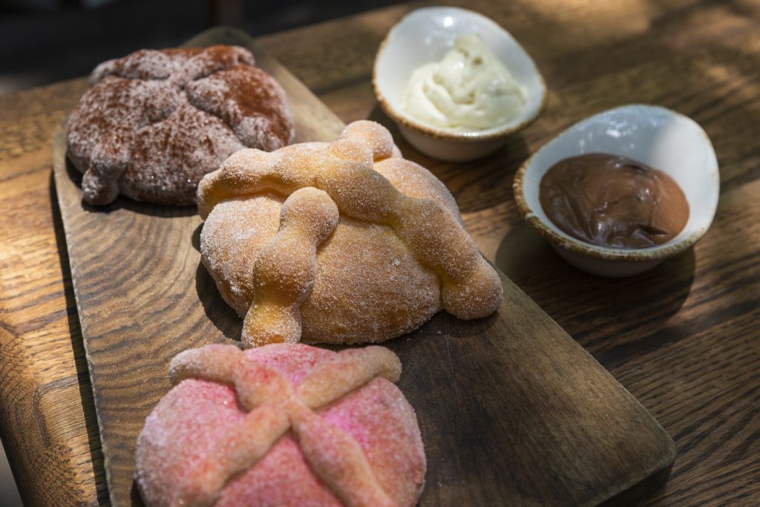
- the depth at the white ceramic bowl at (643, 147)? Answer in centimetres. Round it.
- about 46 cm
- depth from camera for the bone-shaped dough strip at (367, 206)
Answer in centimetres. Round it.
- about 37 cm
- How far away from the viewer does the bowl with white cream at (456, 83) sit? Answer in centimetres. Round it.
- about 47 cm
- Find the real distance, not the image one, between the bowl with white cream at (456, 83) and the bone-shaped dough strip at (367, 206). Answer in centimetres. Round it.
- about 12 cm
